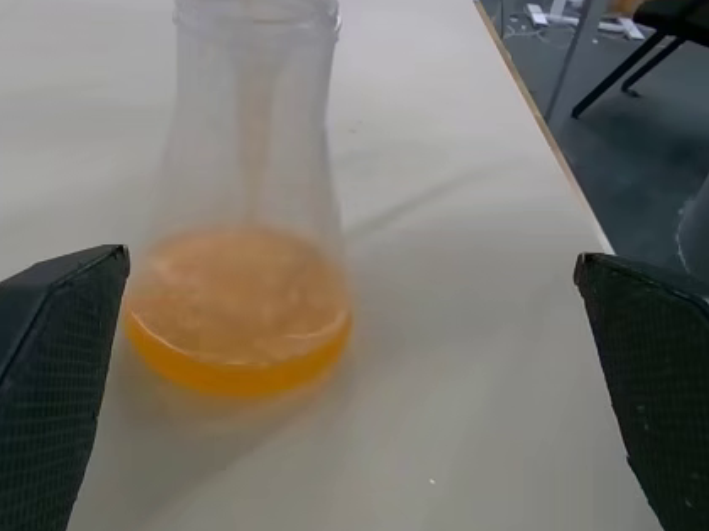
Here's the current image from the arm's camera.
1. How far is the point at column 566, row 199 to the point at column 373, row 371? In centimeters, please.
18.3 centimeters.
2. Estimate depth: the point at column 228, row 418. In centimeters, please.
21.5 centimeters.
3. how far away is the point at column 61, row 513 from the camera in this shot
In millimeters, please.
74 millimeters.
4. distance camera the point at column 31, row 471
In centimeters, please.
6.6 centimeters.
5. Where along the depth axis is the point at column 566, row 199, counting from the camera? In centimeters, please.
36.9 centimeters.
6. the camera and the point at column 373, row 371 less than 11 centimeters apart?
No.
